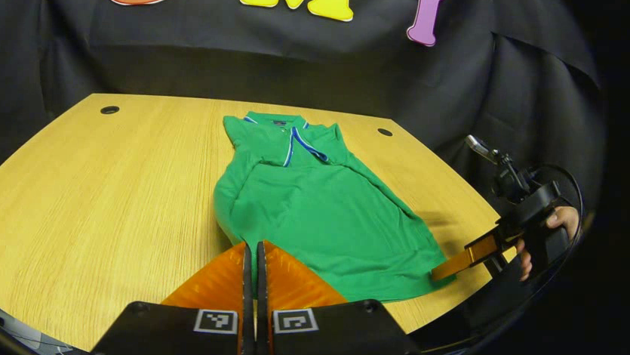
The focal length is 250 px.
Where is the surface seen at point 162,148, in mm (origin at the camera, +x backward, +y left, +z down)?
(-363, 267, -54)

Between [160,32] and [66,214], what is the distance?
23.60 inches

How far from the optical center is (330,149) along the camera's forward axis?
0.509 meters

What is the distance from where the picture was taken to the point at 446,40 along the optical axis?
2.040 ft

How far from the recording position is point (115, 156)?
11.76 inches

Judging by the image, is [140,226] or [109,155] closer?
[140,226]

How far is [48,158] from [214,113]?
42.2cm

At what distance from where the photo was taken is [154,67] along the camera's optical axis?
514mm

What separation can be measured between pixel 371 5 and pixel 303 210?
0.686 m

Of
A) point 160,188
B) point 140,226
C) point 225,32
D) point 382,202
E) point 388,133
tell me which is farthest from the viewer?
point 388,133

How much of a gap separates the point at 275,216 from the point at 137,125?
0.384 meters

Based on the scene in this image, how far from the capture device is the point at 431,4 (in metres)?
0.536

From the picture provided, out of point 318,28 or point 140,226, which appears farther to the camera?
point 318,28

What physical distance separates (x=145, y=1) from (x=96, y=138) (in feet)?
1.576

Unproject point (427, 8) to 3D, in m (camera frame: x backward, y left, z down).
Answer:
(-0.548, -0.427, -0.586)

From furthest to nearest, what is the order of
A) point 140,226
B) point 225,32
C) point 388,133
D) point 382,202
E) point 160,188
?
1. point 388,133
2. point 225,32
3. point 382,202
4. point 160,188
5. point 140,226

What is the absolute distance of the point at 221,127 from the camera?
1.636 feet

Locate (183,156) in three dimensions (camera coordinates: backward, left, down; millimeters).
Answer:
(-363, 220, -36)

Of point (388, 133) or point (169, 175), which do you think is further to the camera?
point (388, 133)

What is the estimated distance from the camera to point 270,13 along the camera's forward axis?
0.513 meters

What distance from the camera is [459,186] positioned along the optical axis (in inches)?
20.92

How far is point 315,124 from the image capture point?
2.071 ft

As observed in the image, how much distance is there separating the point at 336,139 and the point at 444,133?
574mm
